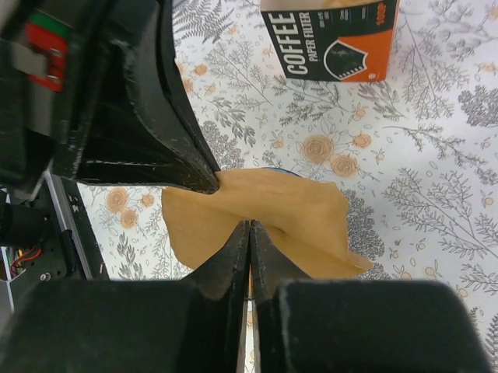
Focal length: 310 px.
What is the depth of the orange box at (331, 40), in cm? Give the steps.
Real size: about 13.0 cm
Endpoints: (272, 40), (391, 40)
Apparent size = 391 - 272 = 119 px
Distance from the camera = focal length * real size / apparent size = 310 * 13.0 / 119 = 33.9 cm
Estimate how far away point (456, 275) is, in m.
0.307
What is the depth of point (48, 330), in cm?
3.1
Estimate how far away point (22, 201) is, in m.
0.478
